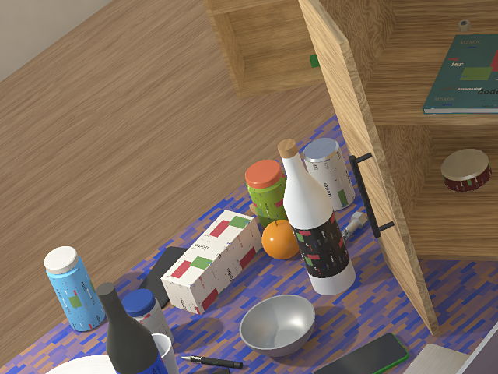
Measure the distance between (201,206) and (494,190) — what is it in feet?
6.258

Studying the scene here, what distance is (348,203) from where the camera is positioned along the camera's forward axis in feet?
12.245

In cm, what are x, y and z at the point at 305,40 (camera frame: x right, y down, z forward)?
(15.7, -40.7, 583.7)

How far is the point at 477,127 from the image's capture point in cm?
369.2

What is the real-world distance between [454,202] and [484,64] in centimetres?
33.1

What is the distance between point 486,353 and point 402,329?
39.2 centimetres

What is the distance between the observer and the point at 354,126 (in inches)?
128.40

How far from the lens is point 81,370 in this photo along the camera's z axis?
358.7cm

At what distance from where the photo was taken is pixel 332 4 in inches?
131.63

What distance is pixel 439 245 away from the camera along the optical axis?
11.709 ft

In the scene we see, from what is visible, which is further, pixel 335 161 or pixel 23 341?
pixel 23 341

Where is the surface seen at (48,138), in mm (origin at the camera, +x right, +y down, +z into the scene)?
(-563, -137, 5913)

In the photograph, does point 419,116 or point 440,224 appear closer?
point 419,116

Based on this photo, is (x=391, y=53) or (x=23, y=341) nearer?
(x=391, y=53)

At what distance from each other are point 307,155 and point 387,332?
39.2 cm

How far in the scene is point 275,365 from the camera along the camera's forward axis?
3470mm

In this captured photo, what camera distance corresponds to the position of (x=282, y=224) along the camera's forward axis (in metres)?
3.650
